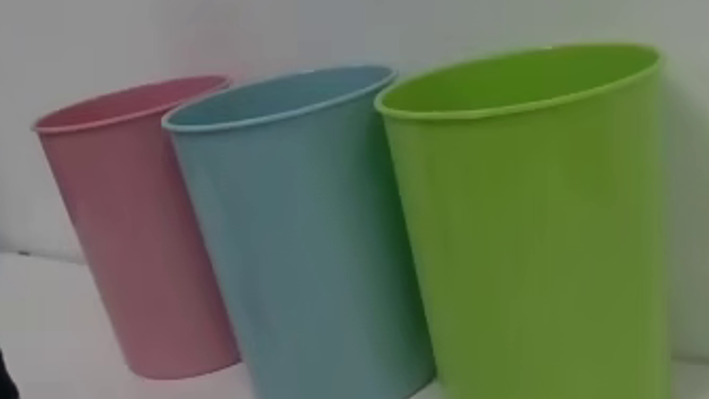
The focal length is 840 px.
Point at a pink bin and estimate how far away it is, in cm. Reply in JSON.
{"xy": [141, 226], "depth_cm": 64.1}
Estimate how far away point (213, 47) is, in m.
0.718
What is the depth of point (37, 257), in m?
1.067
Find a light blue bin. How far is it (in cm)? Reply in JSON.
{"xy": [315, 238], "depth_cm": 53.1}
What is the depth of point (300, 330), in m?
0.569
